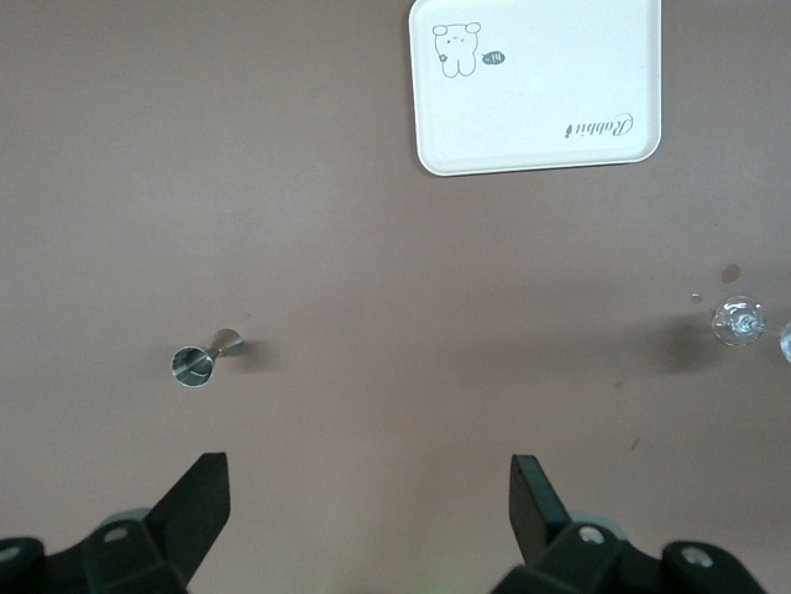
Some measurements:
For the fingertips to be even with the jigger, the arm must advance 38.3 cm.
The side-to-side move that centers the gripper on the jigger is 22.8 cm to the left.
